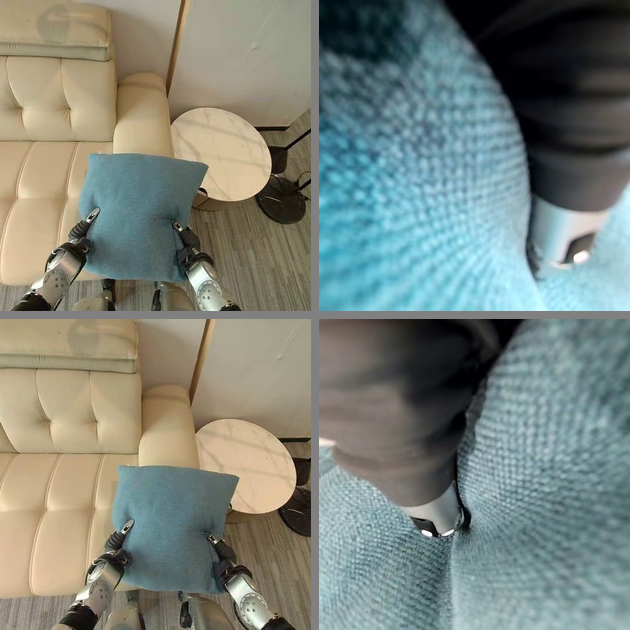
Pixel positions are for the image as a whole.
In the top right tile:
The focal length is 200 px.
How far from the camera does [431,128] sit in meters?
0.04

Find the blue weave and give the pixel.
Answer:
[394, 194]

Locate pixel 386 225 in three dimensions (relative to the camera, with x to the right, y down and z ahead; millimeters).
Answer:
(-17, 13, 38)

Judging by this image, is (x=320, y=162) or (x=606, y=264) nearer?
(x=320, y=162)

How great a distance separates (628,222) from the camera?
0.330ft

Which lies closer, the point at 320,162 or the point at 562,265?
the point at 320,162

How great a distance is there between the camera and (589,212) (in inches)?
2.32

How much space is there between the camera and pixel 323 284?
32 millimetres

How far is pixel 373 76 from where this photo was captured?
0.04m

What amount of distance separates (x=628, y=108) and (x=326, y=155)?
0.186 ft

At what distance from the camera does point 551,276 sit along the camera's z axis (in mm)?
80

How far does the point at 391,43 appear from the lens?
1.55 inches

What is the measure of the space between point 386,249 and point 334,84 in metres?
0.03

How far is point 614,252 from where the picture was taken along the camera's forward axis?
9.3cm

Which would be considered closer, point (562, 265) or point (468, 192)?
point (468, 192)

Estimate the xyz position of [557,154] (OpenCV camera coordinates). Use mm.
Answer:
(21, 0, 52)

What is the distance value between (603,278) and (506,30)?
0.10 m
